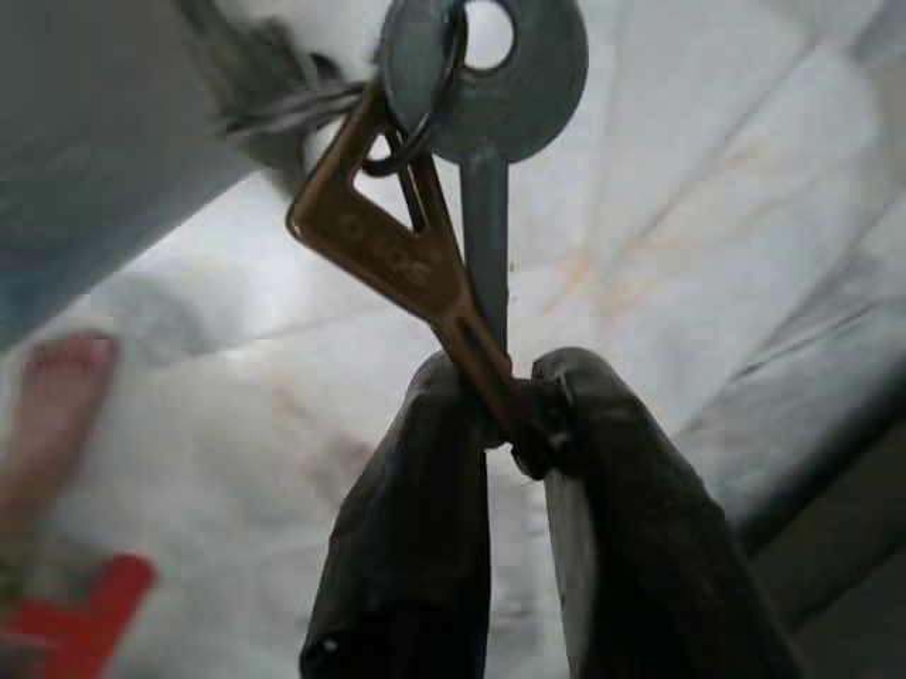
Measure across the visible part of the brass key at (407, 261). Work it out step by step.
Physical size ≈ 5.1 cm
Edge pixels: (329, 149), (548, 463)
Size in pixels = √((548 - 329)² + (463 - 149)²) = 383 px
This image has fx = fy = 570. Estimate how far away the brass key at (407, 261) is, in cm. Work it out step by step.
Depth = focal length · physical size / size in pixels = 570 · 5.1 / 383 = 7.6 cm
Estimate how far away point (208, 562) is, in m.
0.825
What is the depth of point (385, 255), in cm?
7.3
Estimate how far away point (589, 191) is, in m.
0.642
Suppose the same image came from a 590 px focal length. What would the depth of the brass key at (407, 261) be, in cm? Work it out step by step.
Depth = focal length · physical size / size in pixels = 590 · 5.1 / 383 = 7.9 cm
